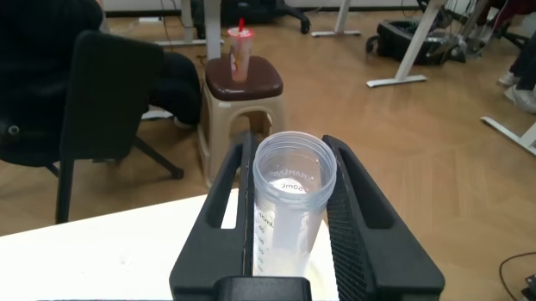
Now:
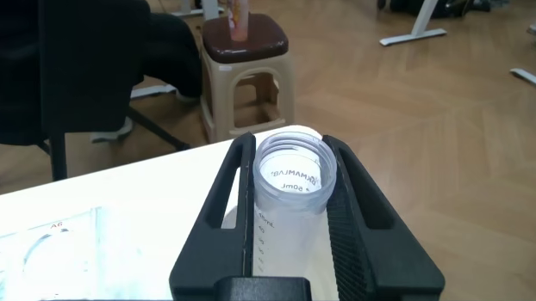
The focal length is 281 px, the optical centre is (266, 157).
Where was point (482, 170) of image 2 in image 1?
[453, 209]
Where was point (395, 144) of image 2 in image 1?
[375, 180]
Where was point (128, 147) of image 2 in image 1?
[125, 168]
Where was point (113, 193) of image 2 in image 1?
[142, 227]
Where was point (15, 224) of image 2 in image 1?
[67, 248]
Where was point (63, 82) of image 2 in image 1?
[83, 114]
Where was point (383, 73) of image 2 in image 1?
[367, 113]
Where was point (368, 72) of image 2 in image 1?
[354, 111]
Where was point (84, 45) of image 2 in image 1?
[105, 83]
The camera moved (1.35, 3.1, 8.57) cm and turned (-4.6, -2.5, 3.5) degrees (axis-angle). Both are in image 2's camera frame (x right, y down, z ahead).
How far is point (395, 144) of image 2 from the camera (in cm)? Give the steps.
Same point in image 1: (375, 180)
Lens distortion: small
Without the rotation = (375, 180) rotated by (4.6, 2.5, -3.5) degrees = (390, 150)
Disparity in y = 150 - 144 = 6 px, too small to triangulate
Depth by eye ≈ 130.7 cm
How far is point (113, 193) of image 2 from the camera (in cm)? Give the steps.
Same point in image 1: (142, 227)
Lens distortion: small
Without the rotation = (142, 227) rotated by (4.6, 2.5, -3.5) degrees = (162, 209)
Disparity in x = 162 - 113 = 49 px
Pixels from centre = 162 - 266 = -104 px
Depth = (focal length · move right - pixels from centre · move ahead) / disparity = (281 · 1.35 - (-104) · 8.57) / 49 = (379.35 - (-891.28)) / 49 = 1270.63 / 49 = 25.9 cm
